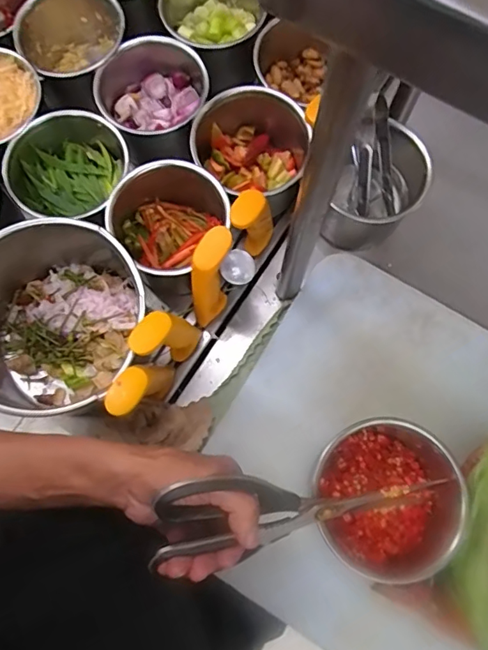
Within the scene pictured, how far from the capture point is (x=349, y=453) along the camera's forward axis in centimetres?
46.7

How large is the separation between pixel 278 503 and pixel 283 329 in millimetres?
210

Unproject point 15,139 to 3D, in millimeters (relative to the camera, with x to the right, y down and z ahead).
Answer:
(-233, -189, 514)

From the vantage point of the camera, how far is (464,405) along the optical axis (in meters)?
0.513

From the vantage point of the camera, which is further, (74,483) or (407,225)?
(407,225)

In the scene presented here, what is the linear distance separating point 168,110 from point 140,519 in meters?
0.444

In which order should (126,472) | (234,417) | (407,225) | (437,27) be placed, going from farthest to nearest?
(407,225) > (234,417) > (126,472) > (437,27)

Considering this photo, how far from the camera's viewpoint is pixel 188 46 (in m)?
0.551

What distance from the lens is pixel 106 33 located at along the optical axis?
24.22 inches

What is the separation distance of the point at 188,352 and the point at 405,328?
0.229 m

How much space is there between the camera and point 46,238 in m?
0.513

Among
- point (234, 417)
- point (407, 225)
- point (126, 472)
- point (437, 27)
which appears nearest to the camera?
point (437, 27)

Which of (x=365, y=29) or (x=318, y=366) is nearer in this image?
(x=365, y=29)

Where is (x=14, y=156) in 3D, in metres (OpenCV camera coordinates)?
(-0.237, -0.174, 0.520)

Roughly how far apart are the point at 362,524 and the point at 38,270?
1.344ft

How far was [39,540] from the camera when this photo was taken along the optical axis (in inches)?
11.80

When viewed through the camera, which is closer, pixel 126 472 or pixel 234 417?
pixel 126 472

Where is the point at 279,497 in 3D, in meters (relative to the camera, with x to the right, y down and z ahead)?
(0.026, 0.125, 0.365)

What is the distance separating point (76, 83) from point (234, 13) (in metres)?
0.217

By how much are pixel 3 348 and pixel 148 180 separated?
23.7 centimetres

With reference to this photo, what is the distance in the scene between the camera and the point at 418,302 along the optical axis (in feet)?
1.746

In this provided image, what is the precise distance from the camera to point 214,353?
1.790 ft

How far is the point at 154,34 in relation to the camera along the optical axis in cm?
54.5
